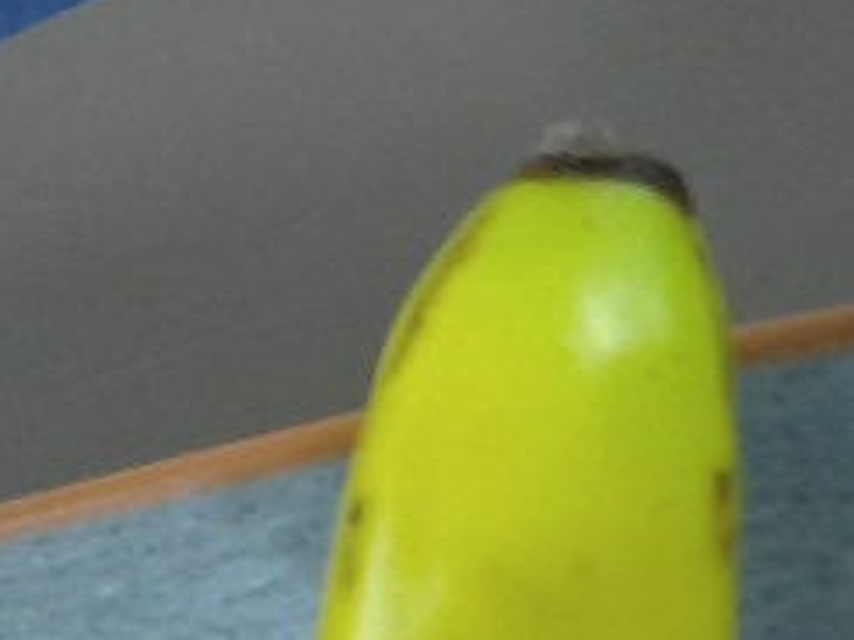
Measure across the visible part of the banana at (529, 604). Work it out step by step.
True span ≈ 3.3 cm
Edge pixels: (328, 582), (732, 627)
Span in the image = √((732 − 328)² + (627 − 582)²) = 406 px
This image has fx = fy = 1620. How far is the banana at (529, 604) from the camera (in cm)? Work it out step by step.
Distance from the camera = focal length × true span / span in the image = 1620 × 3.3 / 406 = 13.2 cm
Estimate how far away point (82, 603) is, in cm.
18.2
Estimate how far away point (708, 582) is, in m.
0.130
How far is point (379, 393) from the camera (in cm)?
14.2
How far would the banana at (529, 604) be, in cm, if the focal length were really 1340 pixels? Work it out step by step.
Distance from the camera = focal length × true span / span in the image = 1340 × 3.3 / 406 = 10.9 cm
